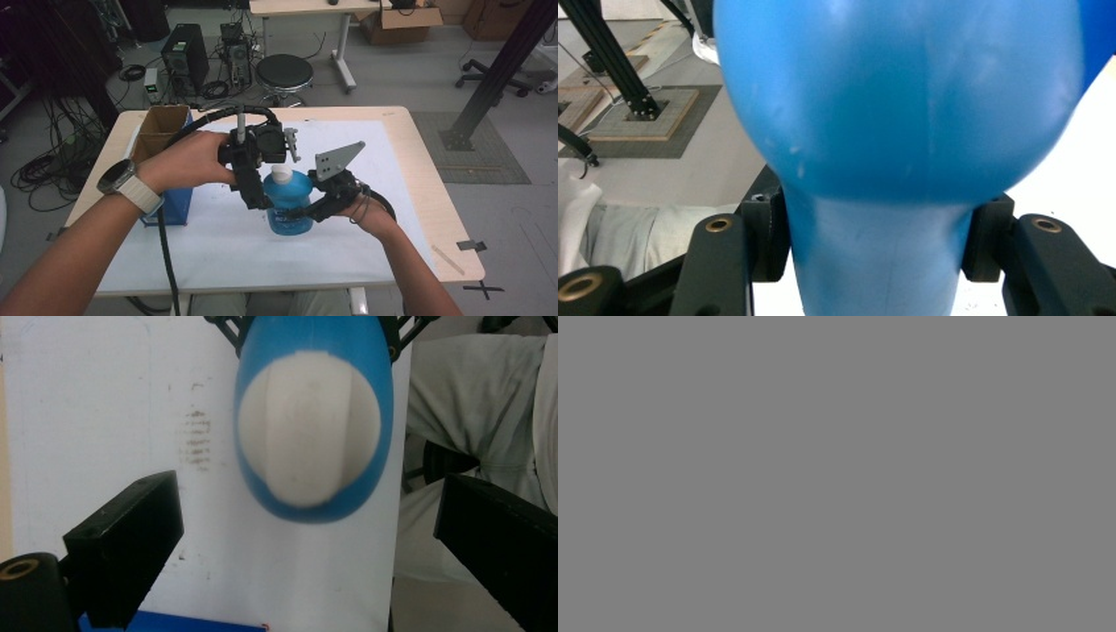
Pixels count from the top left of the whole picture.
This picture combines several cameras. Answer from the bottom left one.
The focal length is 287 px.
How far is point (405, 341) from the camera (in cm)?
13.6
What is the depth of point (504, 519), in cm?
6.9
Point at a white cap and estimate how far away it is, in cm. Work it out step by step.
Position in the image: (309, 428)
Opposite edges: (253, 470), (365, 378)
Apparent size = sqrt((365 - 253)^2 + (470 - 378)^2) = 145 px
Physical size ≈ 3.4 cm
Depth = focal length * physical size / apparent size = 287 * 3.4 / 145 = 6.7 cm
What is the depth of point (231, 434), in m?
0.34
